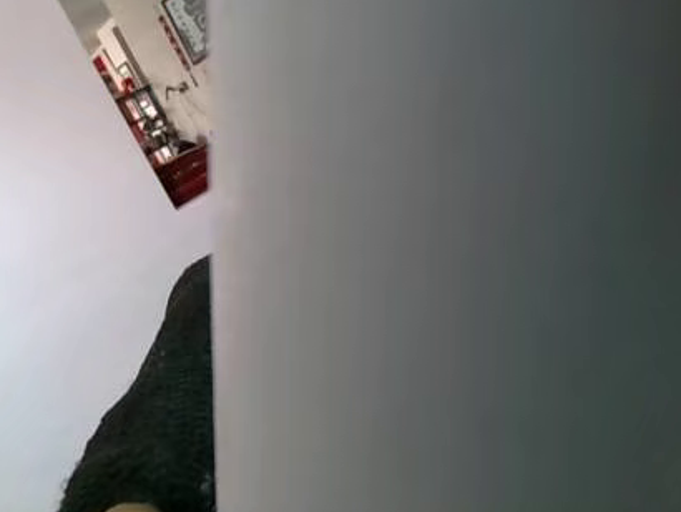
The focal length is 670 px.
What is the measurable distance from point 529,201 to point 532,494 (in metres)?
0.028

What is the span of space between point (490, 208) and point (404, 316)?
1.1 cm

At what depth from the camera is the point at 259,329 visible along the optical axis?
6.1 centimetres

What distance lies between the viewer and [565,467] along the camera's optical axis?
0.198ft

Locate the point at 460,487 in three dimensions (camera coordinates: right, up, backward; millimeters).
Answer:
(11, -21, -61)

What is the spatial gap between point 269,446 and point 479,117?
3.6cm

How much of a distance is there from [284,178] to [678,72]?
1.19 inches

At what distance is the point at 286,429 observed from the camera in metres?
0.062

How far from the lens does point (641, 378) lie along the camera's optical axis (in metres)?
0.057

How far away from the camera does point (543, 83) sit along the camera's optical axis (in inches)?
1.92

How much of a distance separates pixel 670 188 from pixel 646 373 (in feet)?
0.052

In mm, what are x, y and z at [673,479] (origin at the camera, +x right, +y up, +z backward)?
(30, -20, -62)

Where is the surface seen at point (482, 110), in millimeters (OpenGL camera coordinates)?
(10, 11, -49)

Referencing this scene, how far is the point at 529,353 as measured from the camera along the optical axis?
0.183 feet

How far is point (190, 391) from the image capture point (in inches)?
2.86

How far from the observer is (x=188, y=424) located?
0.071m

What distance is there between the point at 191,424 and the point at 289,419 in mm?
15

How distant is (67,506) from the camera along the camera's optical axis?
6.8 centimetres
